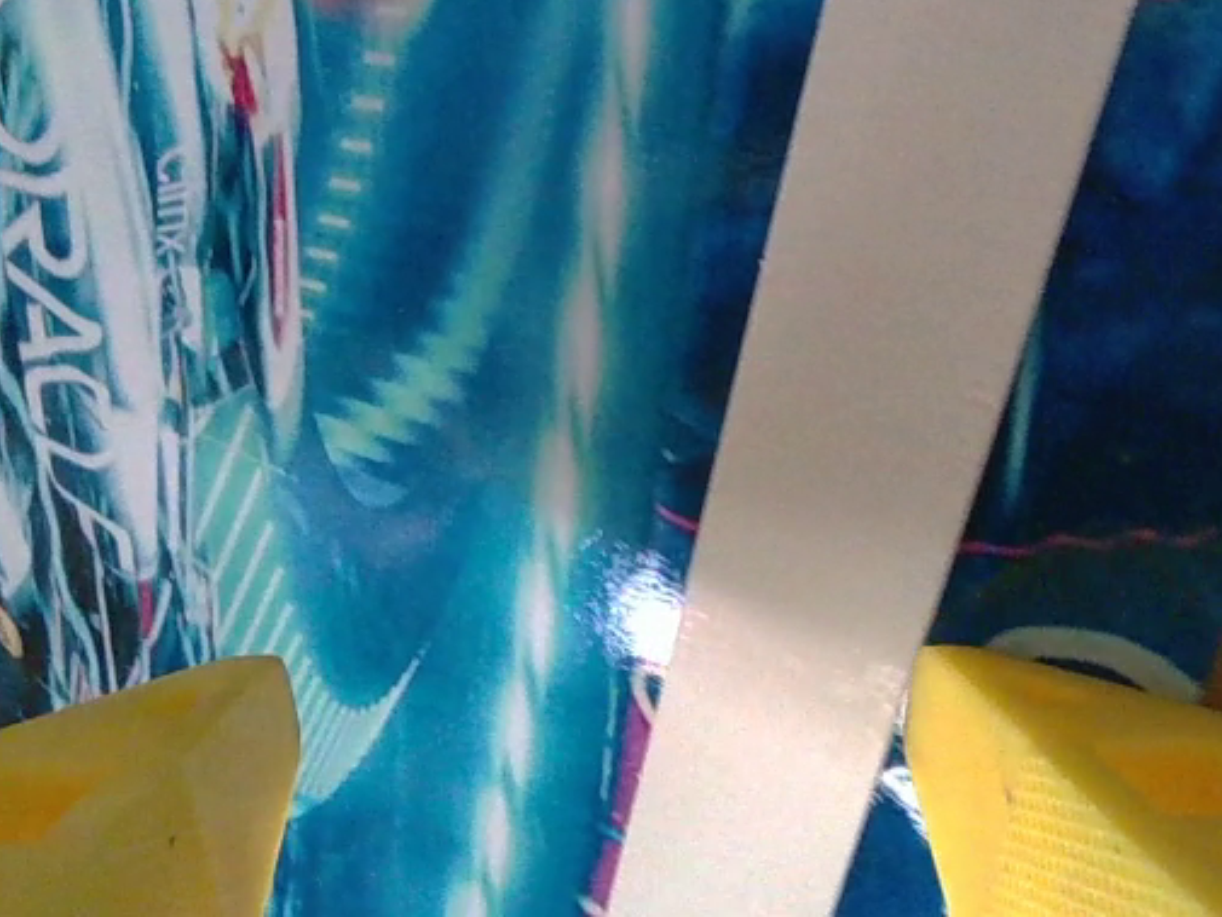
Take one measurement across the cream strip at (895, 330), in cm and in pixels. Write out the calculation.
True span ≈ 2.4 cm
Edges: (758, 286), (1014, 369)
Span in pixels = √((1014 - 758)² + (369 - 286)²) = 269 px
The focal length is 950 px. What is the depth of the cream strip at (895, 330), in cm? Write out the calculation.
Depth = focal length · true span / span in pixels = 950 · 2.4 / 269 = 8.5 cm
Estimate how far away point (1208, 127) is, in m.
0.072
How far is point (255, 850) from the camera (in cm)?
8.4
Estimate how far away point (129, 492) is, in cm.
15.3
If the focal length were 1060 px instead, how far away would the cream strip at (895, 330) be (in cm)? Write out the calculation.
Depth = focal length · true span / span in pixels = 1060 · 2.4 / 269 = 9.5 cm
